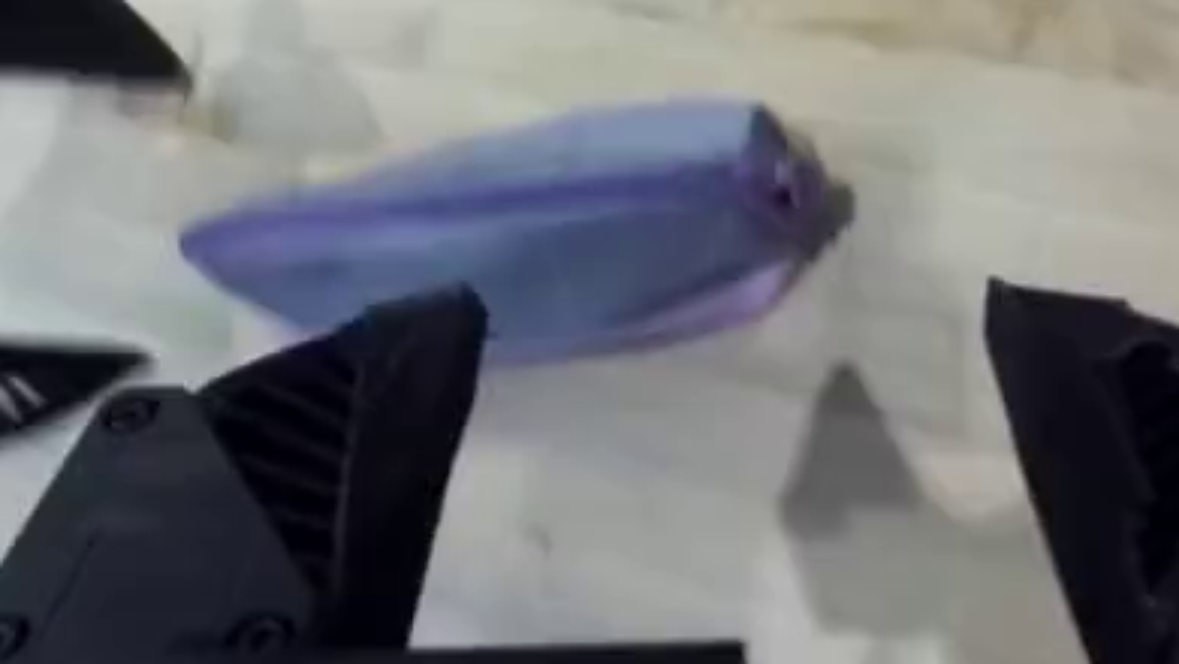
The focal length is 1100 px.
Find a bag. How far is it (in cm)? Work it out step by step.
Location: (517, 261)
Edges: (261, 307), (826, 181)
Apparent size = sqrt((826 - 261)^2 + (307 - 181)^2) = 579 px
Actual size ≈ 20.5 cm
Distance from the camera = focal length * actual size / apparent size = 1100 * 20.5 / 579 = 38.9 cm
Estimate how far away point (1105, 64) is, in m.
0.388
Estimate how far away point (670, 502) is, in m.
0.401
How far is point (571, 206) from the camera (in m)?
0.341
